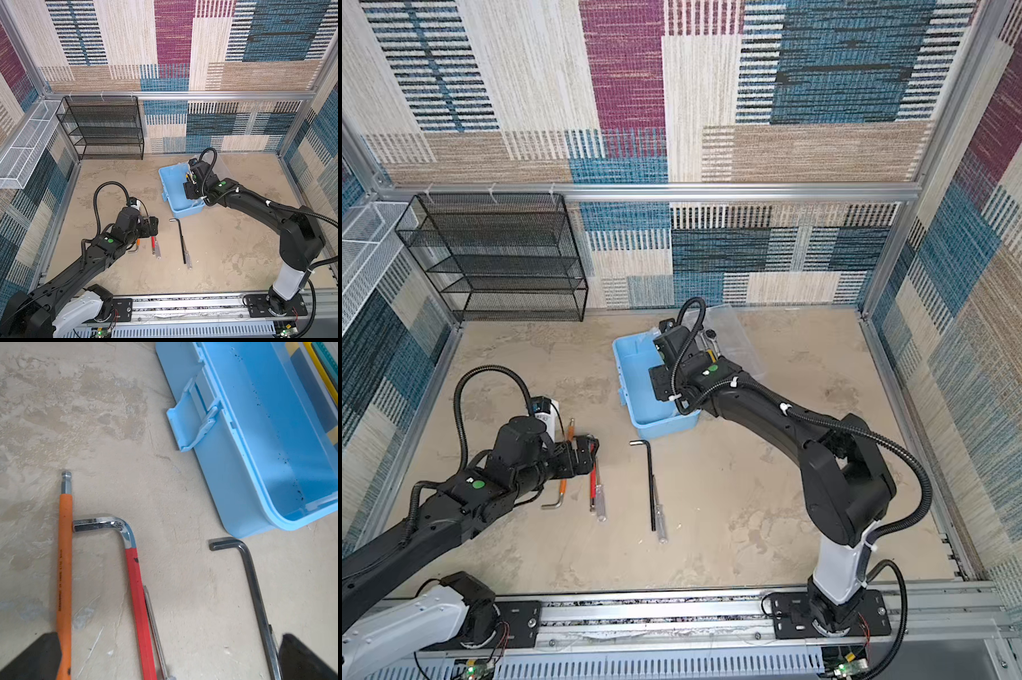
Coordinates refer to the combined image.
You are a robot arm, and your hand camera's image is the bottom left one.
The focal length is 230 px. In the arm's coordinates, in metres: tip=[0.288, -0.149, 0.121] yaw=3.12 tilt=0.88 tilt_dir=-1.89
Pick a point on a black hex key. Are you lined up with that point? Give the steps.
Black hex key: at (253, 588)
Spot straight below the gripper: (121, 630)
Offset right in the image ≈ 0.130 m
Offset up in the image ≈ 0.033 m
Image right, in the arm's axes = (cos(yaw), sin(yaw)) = (cos(3.12), sin(3.12)) = (-1.000, 0.022)
Image up, in the arm's axes = (-sin(yaw), cos(yaw)) = (-0.022, -1.000)
Move = offset right × image right + offset up × image up = 0.130 × (-1.000, 0.022) + 0.033 × (-0.022, -1.000) = (-0.131, -0.030) m
Target = tip + move = (0.288, -0.149) + (-0.131, -0.030) = (0.157, -0.179) m
Length of the move = √((-0.131)² + (-0.030)²) = 0.134 m
Lined up (within 0.02 m)? 0.134 ≥ 0.02, so no
